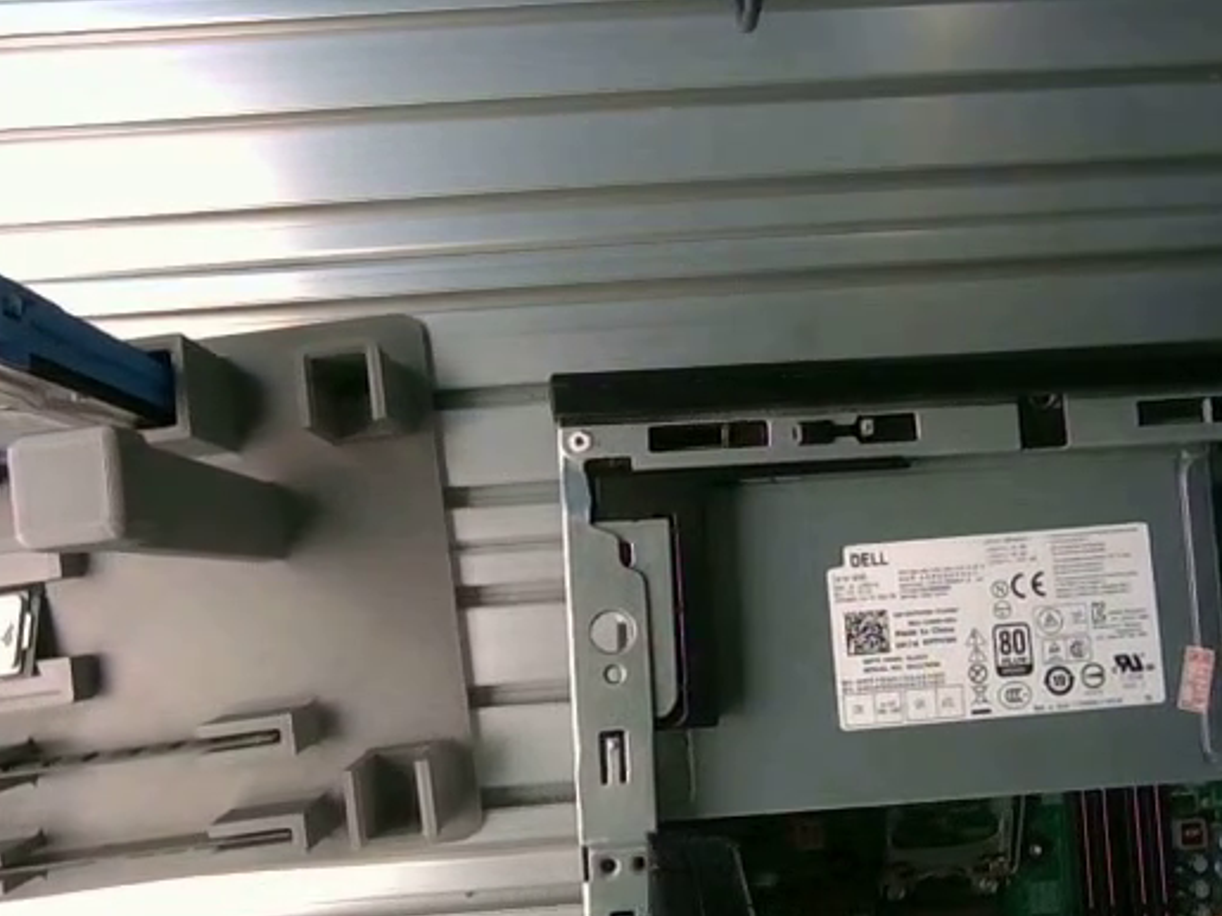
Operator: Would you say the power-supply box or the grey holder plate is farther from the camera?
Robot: grey holder plate
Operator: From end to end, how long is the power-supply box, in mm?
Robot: 120
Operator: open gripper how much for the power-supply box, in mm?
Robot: 78
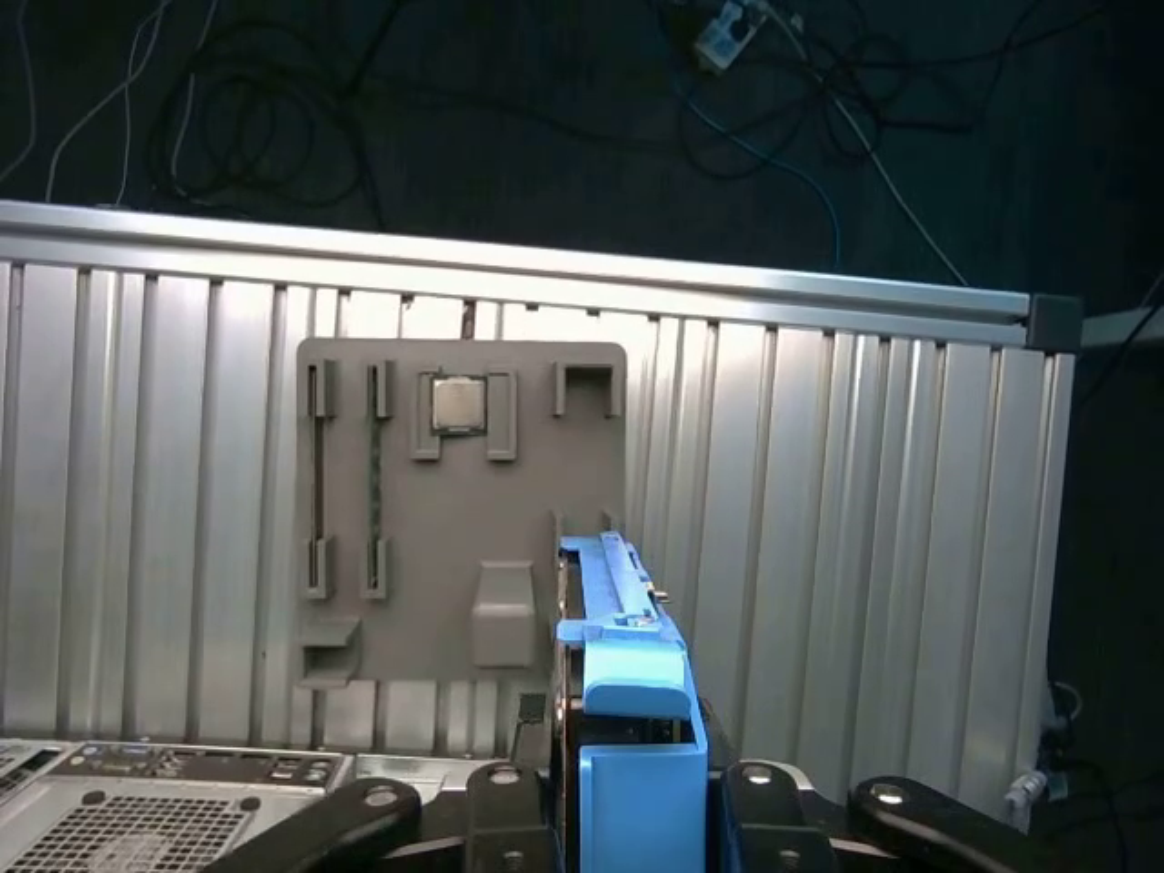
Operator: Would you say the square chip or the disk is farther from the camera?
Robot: square chip
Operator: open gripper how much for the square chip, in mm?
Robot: 32
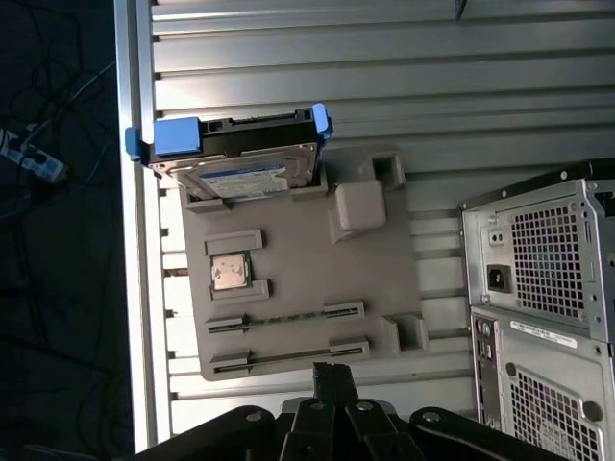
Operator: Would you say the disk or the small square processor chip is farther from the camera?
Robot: small square processor chip
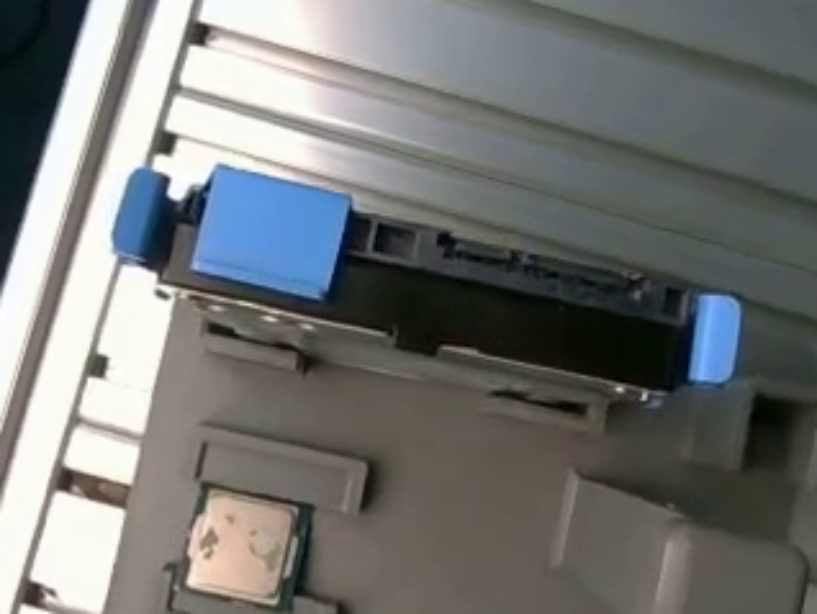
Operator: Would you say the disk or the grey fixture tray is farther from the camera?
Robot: grey fixture tray
